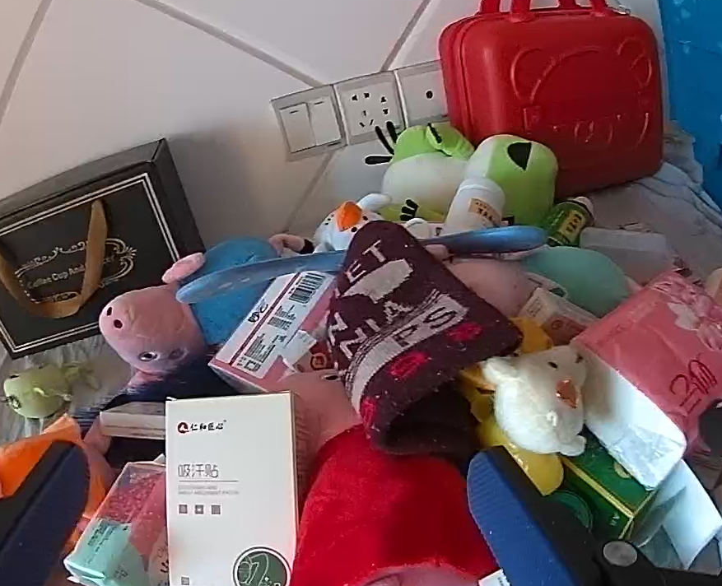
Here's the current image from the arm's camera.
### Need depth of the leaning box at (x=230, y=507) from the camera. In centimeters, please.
23.4 centimeters.

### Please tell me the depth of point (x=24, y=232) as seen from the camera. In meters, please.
0.457 meters.

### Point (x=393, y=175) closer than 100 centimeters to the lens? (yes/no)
Yes.

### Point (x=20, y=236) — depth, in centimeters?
45.8 centimeters.

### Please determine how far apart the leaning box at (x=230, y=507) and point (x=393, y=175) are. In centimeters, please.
41.2 centimeters.

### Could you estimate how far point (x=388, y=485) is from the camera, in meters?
0.221 meters.

